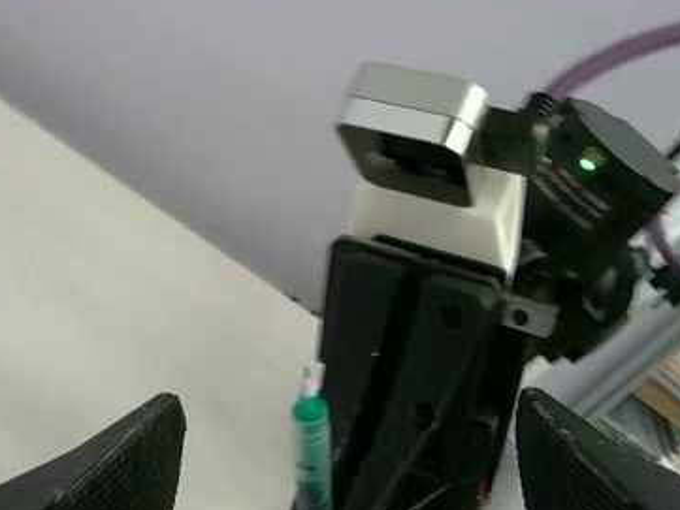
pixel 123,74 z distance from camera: 32.5 inches
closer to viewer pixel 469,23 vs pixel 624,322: Pixel 624,322
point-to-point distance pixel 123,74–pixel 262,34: 6.6 inches
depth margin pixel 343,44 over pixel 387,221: 20.0 inches
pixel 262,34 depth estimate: 30.7 inches
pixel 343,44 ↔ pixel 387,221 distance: 21.5 inches
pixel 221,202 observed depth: 34.2 inches
